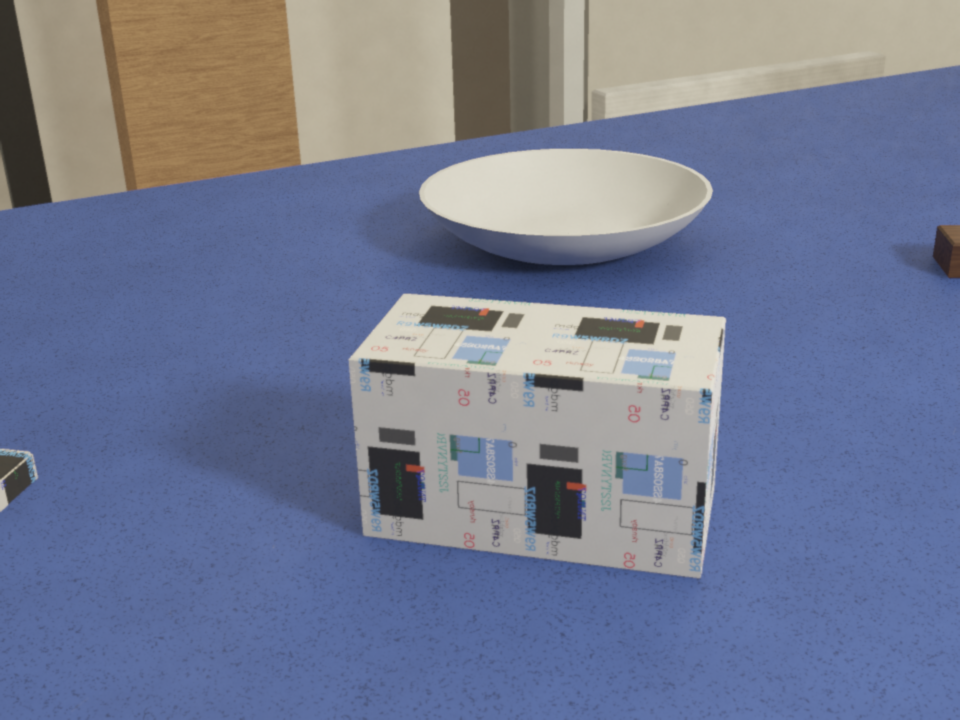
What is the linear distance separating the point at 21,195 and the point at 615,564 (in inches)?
105.84

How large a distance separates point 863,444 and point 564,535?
158mm

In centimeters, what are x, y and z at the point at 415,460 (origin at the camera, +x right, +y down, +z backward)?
(-2.4, 3.7, -42.9)

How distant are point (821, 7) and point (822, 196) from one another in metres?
3.270

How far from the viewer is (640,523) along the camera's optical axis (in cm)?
41.6

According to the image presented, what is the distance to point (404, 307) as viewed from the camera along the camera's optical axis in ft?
1.504

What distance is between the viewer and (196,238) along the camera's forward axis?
775mm

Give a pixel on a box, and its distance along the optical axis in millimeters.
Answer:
(540,430), 410 millimeters

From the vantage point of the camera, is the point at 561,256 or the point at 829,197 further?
the point at 829,197

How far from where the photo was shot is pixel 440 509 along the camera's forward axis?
0.436m

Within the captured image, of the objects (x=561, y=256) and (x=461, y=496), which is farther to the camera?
(x=561, y=256)

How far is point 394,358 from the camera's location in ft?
1.365

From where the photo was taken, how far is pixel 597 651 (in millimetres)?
386

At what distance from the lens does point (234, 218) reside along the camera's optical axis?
31.92 inches

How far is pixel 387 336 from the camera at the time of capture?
0.434m

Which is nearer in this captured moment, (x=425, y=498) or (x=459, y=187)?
(x=425, y=498)

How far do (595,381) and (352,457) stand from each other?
0.489 feet

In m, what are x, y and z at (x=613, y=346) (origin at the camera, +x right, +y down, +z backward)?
(0.048, -0.005, -0.420)
